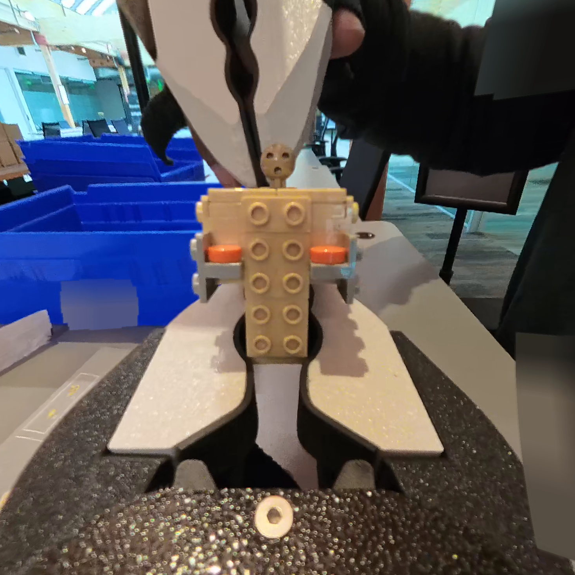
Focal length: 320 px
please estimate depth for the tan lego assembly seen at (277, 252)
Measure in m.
0.075 meters
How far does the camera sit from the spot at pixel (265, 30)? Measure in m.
0.104 meters
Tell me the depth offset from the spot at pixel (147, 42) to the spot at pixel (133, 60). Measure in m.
1.136 meters
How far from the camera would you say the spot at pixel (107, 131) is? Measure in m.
4.319 meters
